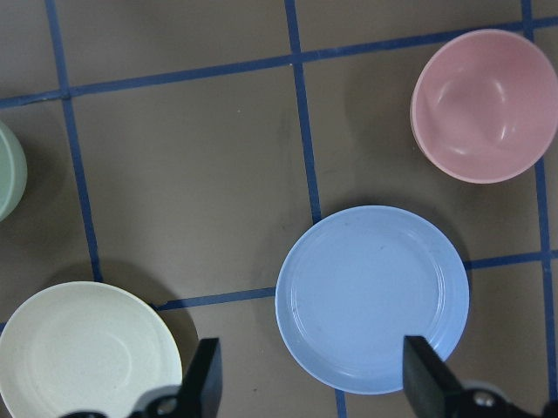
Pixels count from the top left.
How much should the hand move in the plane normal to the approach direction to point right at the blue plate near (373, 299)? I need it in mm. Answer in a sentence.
Move the gripper 92 mm to the right and 72 mm down.

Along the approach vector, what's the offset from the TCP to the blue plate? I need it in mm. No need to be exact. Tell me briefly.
Approximately 294 mm.

